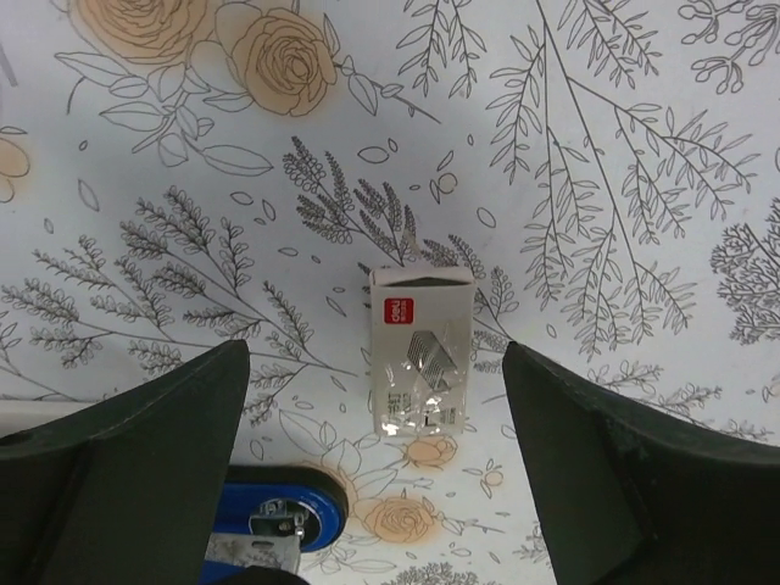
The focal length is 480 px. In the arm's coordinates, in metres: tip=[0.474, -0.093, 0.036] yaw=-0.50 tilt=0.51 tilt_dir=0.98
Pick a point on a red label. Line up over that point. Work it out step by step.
Red label: at (399, 310)
Where the gripper would land: (376, 354)
Offset right in the image ≈ 0.006 m
Offset up in the image ≈ 0.016 m
Image right, in the arm's axes = (cos(yaw), sin(yaw)) = (cos(-0.50), sin(-0.50)) = (0.878, -0.479)
Image up, in the arm's axes = (-sin(yaw), cos(yaw)) = (0.479, 0.878)
Move = offset right * image right + offset up * image up = 0.006 * (0.878, -0.479) + 0.016 * (0.479, 0.878) = (0.013, 0.011) m
New position = tip + move = (0.474, -0.093) + (0.013, 0.011) = (0.487, -0.082) m
Length of the move = sqrt(0.013^2 + 0.011^2) = 0.017 m
Lined up before the move (within 0.02 m)? 0.017 < 0.02, so yes
